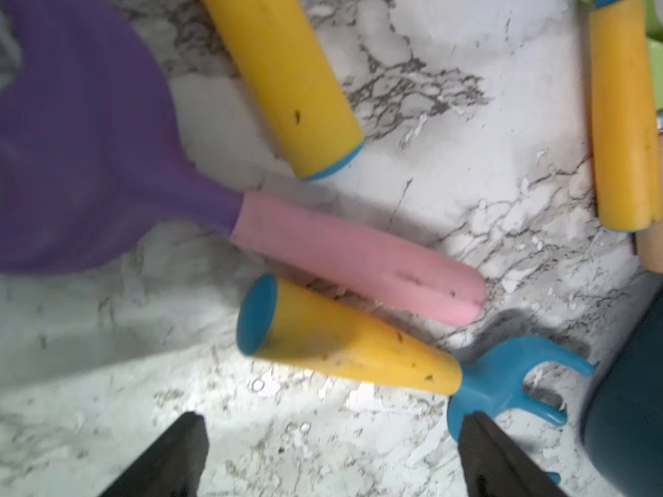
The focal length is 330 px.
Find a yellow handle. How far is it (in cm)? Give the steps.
Position in the image: (628, 176)
Opposite edges: (613, 3), (633, 231)
Apparent size = √((633 - 613)² + (231 - 3)²) = 229 px
Actual size ≈ 9.7 cm
Depth = focal length · actual size / apparent size = 330 · 9.7 / 229 = 14.0 cm
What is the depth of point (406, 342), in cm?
12.7
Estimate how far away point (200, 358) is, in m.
0.12
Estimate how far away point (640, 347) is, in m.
0.21
